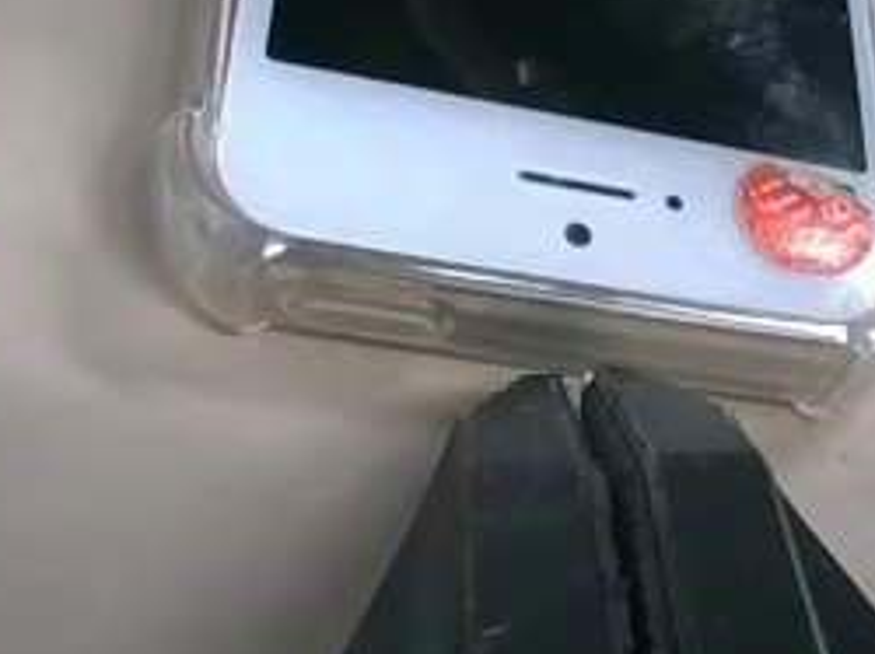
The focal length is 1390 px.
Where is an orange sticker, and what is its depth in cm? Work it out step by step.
Pixel: (806, 218)
Endpoints: (740, 205), (874, 246)
Size in the image = √((874 - 740)² + (246 - 205)²) = 140 px
Real size ≈ 1.1 cm
Distance = focal length · real size / size in the image = 1390 · 1.1 / 140 = 10.9 cm
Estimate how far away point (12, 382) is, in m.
0.10
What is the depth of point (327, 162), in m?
0.10
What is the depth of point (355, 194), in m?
0.10
